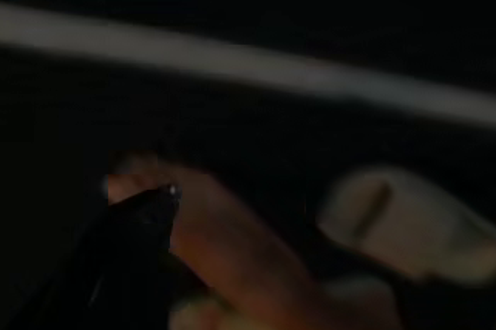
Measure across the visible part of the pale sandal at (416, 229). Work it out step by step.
Actual size ~ 9.9 cm
Opposite edges: (394, 275), (439, 186)
Apparent size = sqrt((439 - 394)**2 + (275 - 186)**2) = 100 px
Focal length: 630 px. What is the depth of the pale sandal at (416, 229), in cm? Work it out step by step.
Distance = focal length * actual size / apparent size = 630 * 9.9 / 100 = 62.4 cm
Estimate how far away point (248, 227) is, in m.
0.484
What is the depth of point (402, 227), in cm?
61.6
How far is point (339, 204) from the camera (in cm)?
61.8
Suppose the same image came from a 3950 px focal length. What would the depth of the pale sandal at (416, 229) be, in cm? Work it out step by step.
Distance = focal length * actual size / apparent size = 3950 * 9.9 / 100 = 391.1 cm
